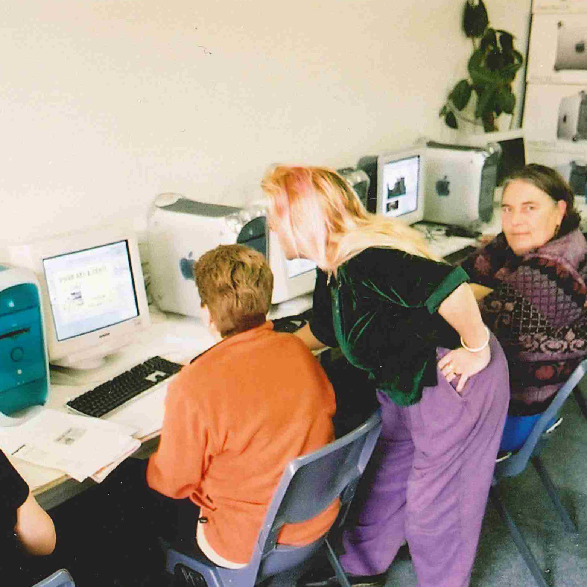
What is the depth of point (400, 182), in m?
3.82
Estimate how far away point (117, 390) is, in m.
2.35
